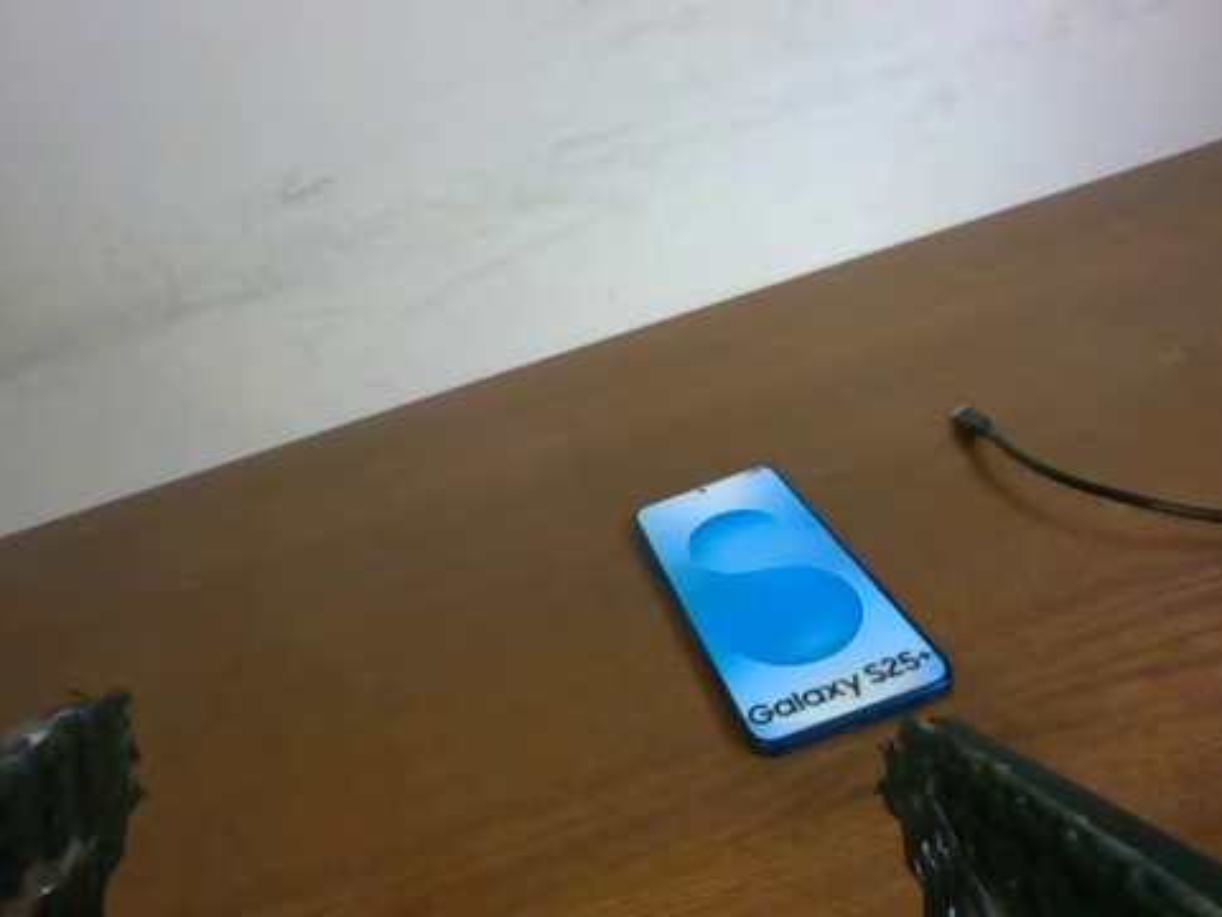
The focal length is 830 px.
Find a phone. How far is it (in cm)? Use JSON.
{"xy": [823, 661], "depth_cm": 30.5}
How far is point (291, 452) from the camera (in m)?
0.619
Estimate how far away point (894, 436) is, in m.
0.426
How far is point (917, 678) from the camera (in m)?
0.287
